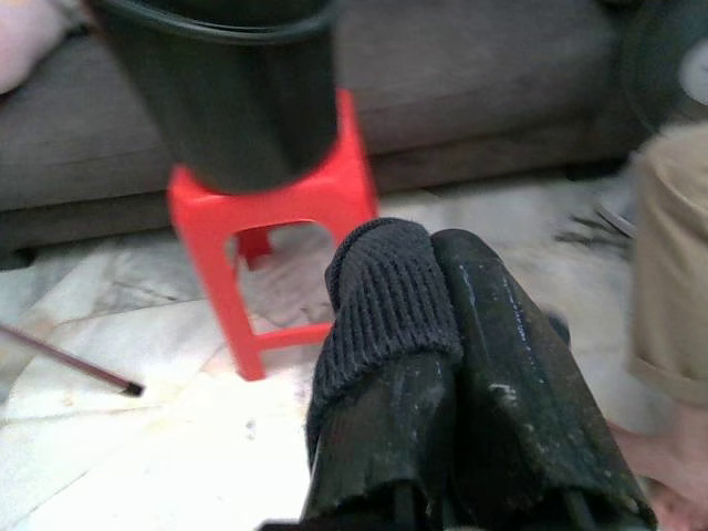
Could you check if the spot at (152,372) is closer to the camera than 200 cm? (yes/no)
Yes.

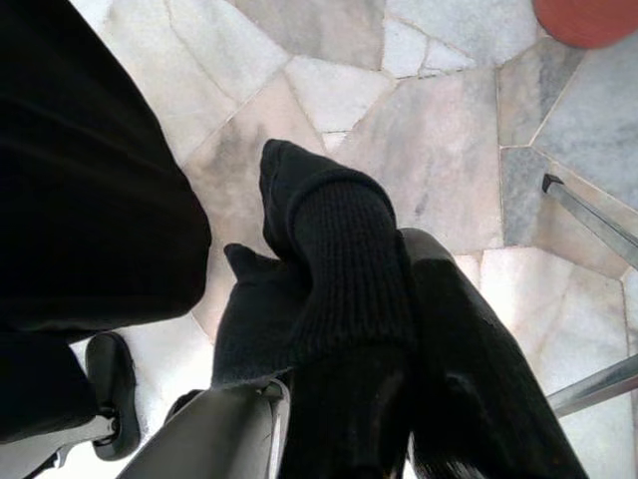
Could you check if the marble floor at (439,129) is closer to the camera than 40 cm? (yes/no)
No.

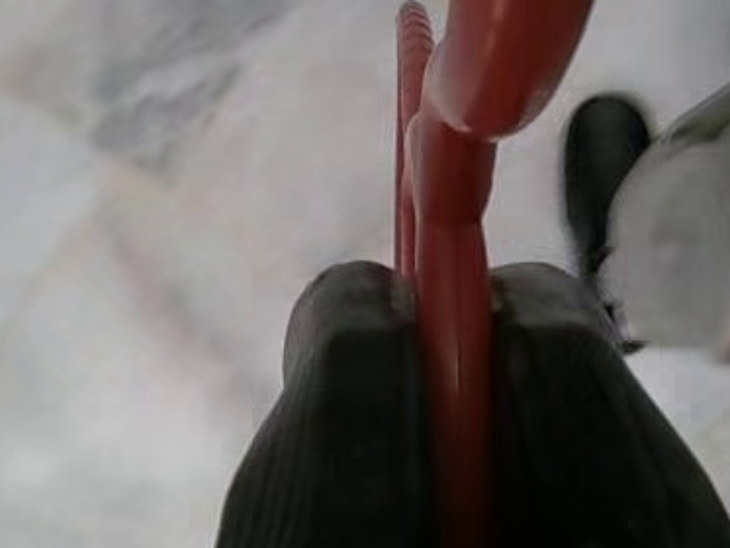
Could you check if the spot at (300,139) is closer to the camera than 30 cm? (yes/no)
No.

